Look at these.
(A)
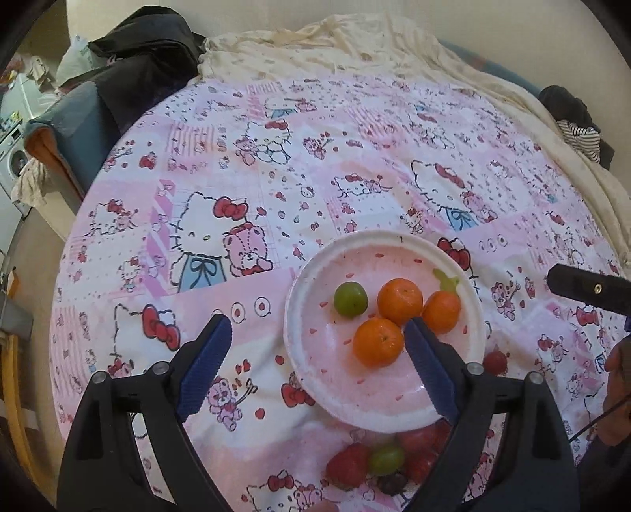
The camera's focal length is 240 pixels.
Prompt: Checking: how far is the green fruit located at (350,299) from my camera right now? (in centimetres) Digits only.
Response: 21.0

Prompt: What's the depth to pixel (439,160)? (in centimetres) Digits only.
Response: 35.1

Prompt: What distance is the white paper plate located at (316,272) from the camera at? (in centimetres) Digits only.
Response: 22.9

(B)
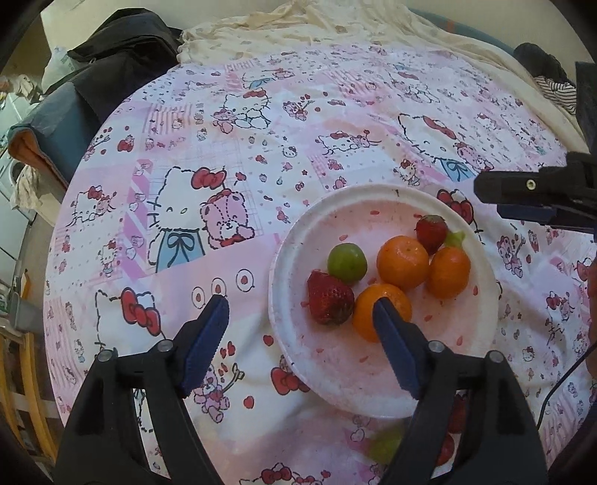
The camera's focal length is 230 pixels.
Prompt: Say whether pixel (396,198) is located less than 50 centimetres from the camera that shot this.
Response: Yes

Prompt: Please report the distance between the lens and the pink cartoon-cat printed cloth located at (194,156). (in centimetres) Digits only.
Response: 25.1

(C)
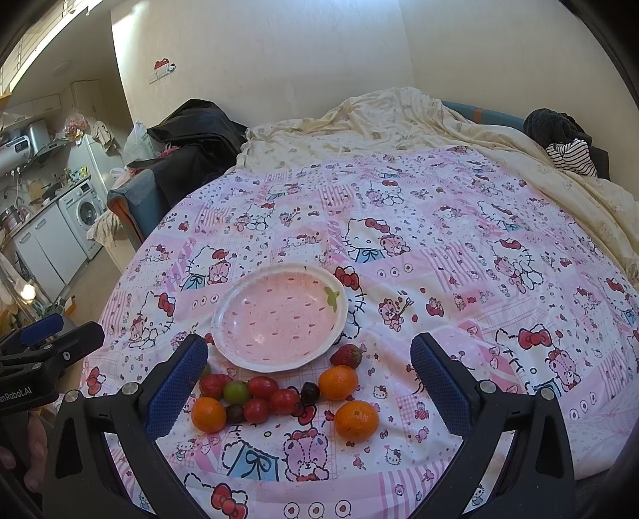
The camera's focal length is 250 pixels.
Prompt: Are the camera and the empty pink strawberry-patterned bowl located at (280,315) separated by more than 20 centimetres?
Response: Yes

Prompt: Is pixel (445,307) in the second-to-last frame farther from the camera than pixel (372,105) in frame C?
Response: No

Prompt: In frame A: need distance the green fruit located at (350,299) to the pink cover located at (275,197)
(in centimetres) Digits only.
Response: 15.3

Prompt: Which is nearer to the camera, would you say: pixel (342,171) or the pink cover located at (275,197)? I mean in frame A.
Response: pink cover located at (275,197)

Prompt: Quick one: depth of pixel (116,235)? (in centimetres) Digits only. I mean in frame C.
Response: 71.2

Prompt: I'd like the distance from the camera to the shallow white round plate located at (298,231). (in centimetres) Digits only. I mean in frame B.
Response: 18.7

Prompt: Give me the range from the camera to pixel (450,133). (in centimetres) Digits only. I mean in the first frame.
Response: 41.6

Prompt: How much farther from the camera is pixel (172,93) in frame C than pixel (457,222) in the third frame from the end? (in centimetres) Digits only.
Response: 88.7

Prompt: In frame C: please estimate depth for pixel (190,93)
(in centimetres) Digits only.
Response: 120.1

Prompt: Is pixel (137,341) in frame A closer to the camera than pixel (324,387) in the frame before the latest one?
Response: No

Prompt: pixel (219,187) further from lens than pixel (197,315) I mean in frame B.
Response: Yes

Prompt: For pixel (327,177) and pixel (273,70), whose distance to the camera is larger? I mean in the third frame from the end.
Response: pixel (273,70)

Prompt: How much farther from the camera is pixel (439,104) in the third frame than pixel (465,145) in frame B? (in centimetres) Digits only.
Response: 78.7

